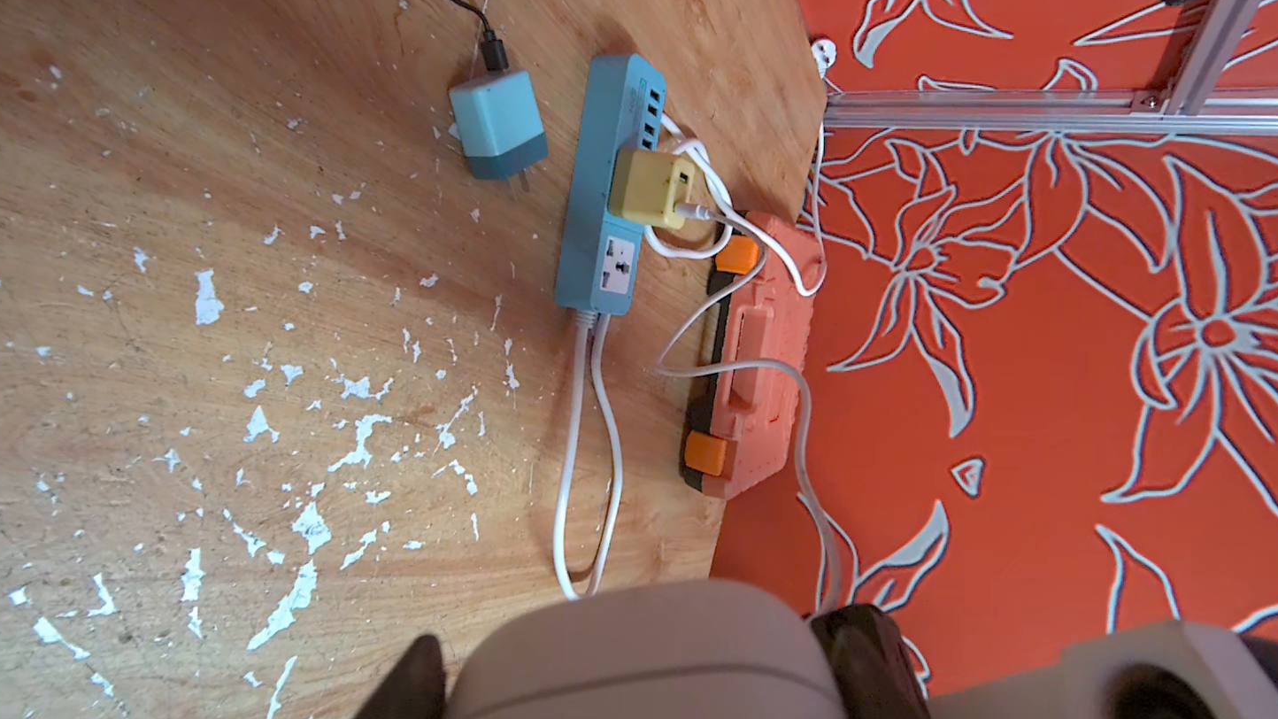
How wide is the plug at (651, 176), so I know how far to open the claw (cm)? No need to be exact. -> ~5 centimeters
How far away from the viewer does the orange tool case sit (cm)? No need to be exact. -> ~58 centimeters
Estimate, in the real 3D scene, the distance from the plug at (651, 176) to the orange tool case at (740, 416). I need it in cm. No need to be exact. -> ~29 centimeters
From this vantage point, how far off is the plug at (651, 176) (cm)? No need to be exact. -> ~37 centimeters
